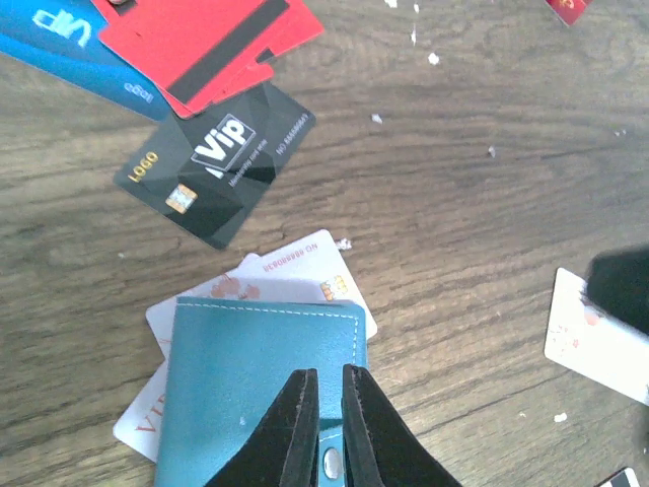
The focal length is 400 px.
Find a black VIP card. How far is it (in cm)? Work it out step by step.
Pixel: (206, 167)
Edges: (169, 116), (268, 187)
Apparent size = sqrt((268 - 169)^2 + (187 - 116)^2) = 122 px
Real size ≈ 5.4 cm
Distance from the camera = focal length * real size / apparent size = 400 * 5.4 / 122 = 17.7 cm
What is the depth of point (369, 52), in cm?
22.3
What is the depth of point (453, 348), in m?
0.196
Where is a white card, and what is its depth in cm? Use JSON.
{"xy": [589, 342], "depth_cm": 22.5}
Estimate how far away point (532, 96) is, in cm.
26.0
